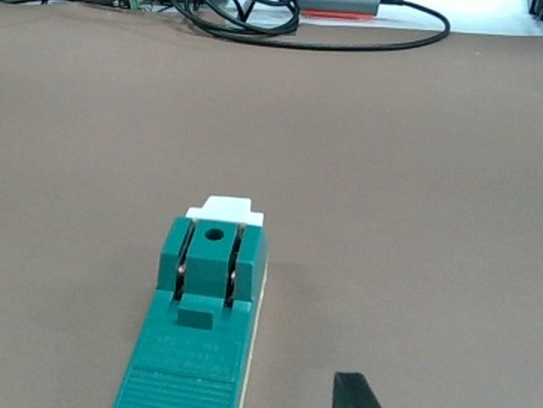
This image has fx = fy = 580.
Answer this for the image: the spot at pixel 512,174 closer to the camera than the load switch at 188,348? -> No
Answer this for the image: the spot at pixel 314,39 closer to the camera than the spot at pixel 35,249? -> No
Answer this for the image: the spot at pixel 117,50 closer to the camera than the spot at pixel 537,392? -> No
